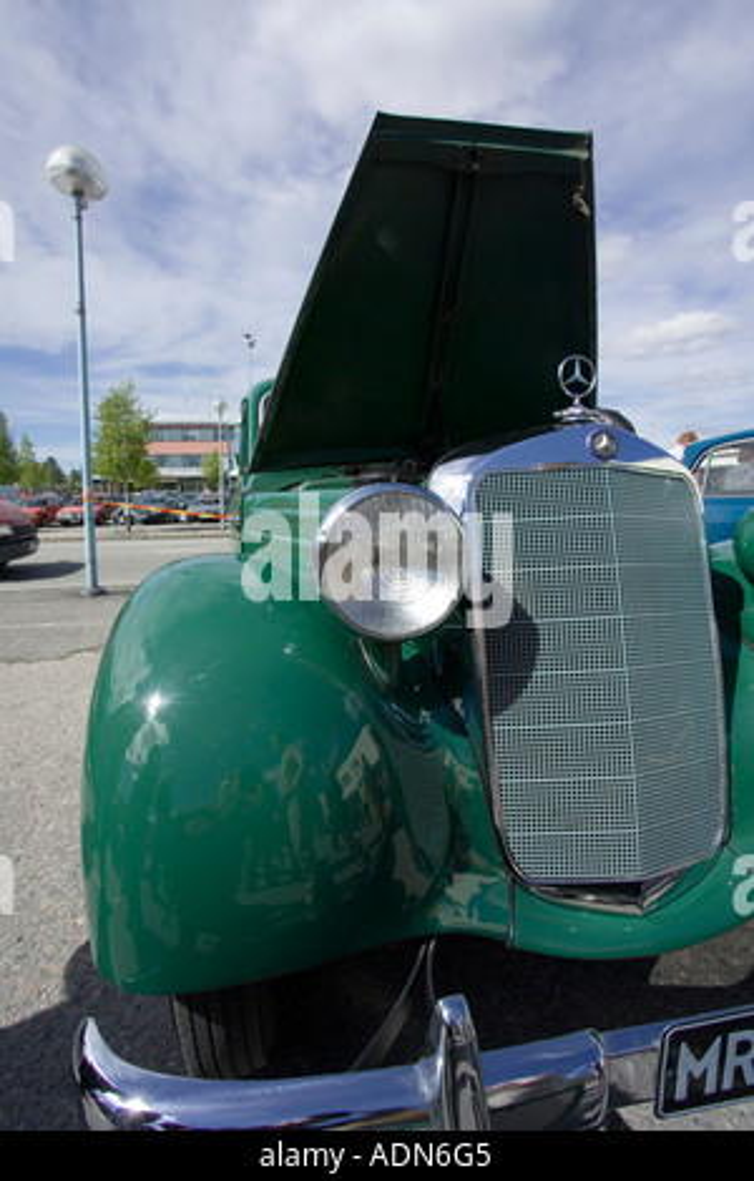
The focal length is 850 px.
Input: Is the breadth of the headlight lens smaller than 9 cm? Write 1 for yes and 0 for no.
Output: 0
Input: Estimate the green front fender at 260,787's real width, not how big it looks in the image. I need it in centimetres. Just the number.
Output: 46
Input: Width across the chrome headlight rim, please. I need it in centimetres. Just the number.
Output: 20
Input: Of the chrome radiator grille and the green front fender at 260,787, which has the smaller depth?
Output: green front fender
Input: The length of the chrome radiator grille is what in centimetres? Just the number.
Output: 56
